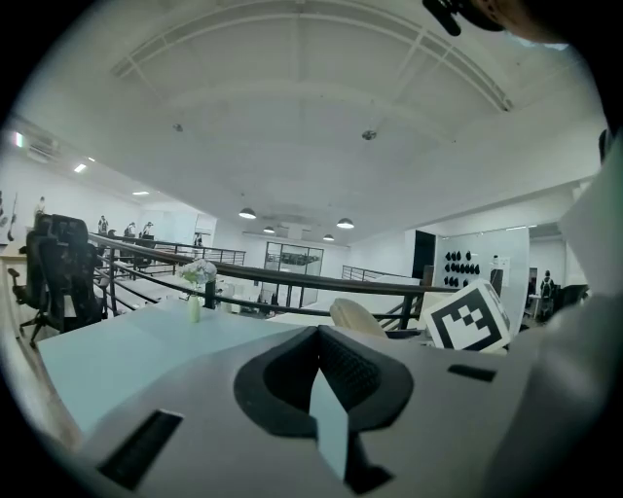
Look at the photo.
Where along the depth axis is point (310, 158), counting from the camera in metres? Round it.
Its depth is about 3.0 m.
Of point (274, 242) and point (310, 172), is the latter farther from the camera?
Nope
Calculate the distance from point (310, 158) to point (193, 312). Give it in metres. Round it.
My estimate is 3.5 m.
How far away from the viewer does point (193, 312) sit in metres? Round it.
The depth is 0.5 m.
Compute the norm of the vector from point (274, 242) to point (310, 172). Give it in metres. Round it.
The distance is about 4.2 m.
For this photo, is point (285, 122) or point (448, 279) closer to the camera?
Point (285, 122) is the nearer one.
What is the distance between point (285, 122) and point (448, 279), measured point to point in metres? Round it.
My estimate is 5.9 m.
